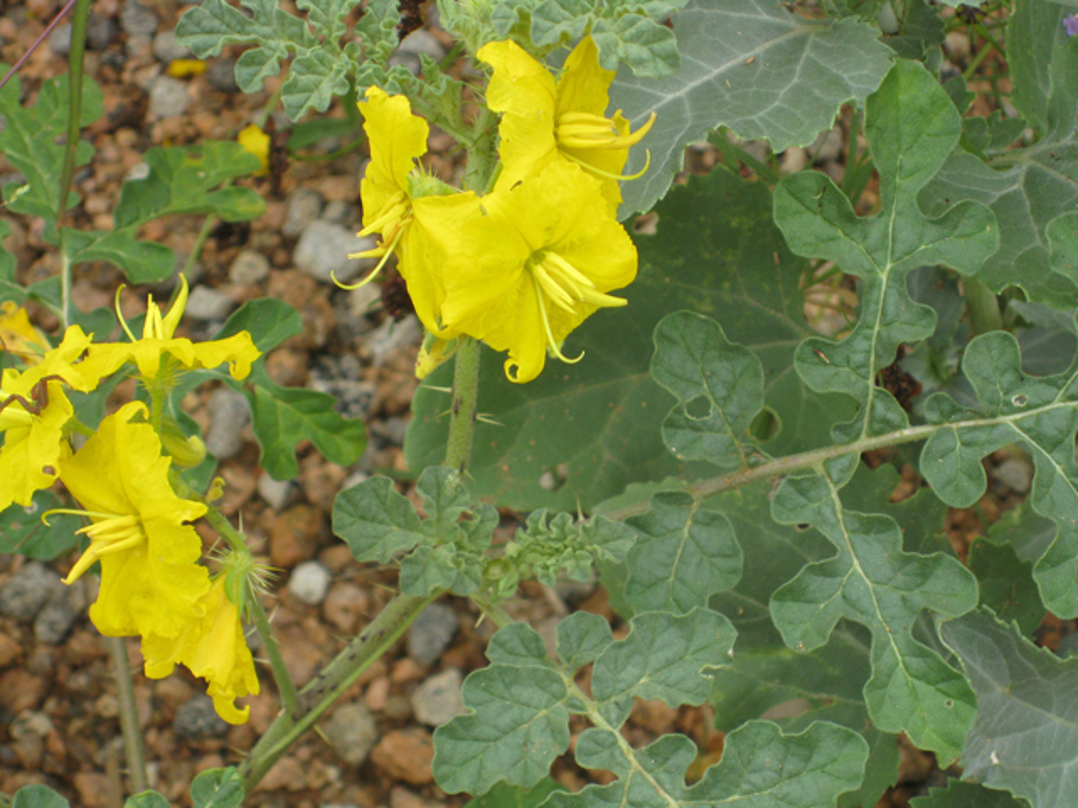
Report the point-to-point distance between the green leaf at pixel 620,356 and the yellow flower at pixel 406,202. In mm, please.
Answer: The distance from the green leaf at pixel 620,356 to the yellow flower at pixel 406,202 is 74 millimeters.
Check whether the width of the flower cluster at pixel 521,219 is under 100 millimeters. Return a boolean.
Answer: True
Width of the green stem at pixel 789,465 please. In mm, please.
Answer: The green stem at pixel 789,465 is roughly 2 millimeters across.
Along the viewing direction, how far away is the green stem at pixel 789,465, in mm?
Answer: The camera sees the green stem at pixel 789,465 at a depth of 208 millimeters.
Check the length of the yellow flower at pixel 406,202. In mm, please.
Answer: The span of the yellow flower at pixel 406,202 along its longest direction is 29 millimeters.
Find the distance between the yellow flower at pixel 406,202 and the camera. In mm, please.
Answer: From the lens, the yellow flower at pixel 406,202 is about 185 millimeters away.
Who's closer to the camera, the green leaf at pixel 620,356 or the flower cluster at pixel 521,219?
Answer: Looking at the green leaf at pixel 620,356 and the flower cluster at pixel 521,219, the camera sits closer to the flower cluster.
